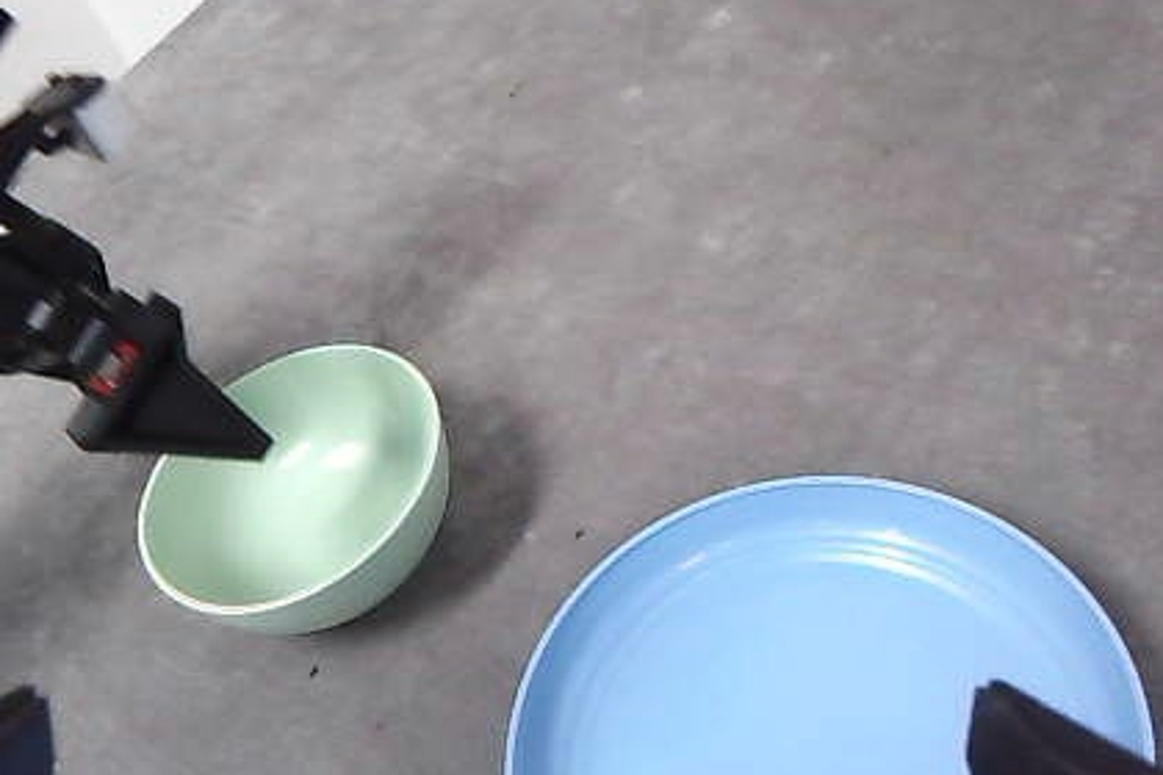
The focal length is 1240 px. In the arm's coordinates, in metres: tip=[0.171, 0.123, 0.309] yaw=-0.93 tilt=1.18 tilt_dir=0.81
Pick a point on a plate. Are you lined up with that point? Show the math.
Plate: at (832, 765)
Spot straight below the gripper: below the image
Offset right in the image ≈ 0.003 m
Offset up in the image ≈ 0.143 m
Image right, in the arm's axes = (cos(yaw), sin(yaw)) = (cos(-0.93), sin(-0.93)) = (0.598, -0.802)
Image up, in the arm's axes = (-sin(yaw), cos(yaw)) = (0.802, 0.598)
Move = offset right × image right + offset up × image up = 0.003 × (0.598, -0.802) + 0.143 × (0.802, 0.598) = (0.116, 0.083) m
New position = tip + move = (0.171, 0.123) + (0.116, 0.083) = (0.287, 0.206) m
Length of the move = √(0.116² + 0.083²) = 0.143 m
Lined up (within 0.02 m)? 0.143 ≥ 0.02, so no
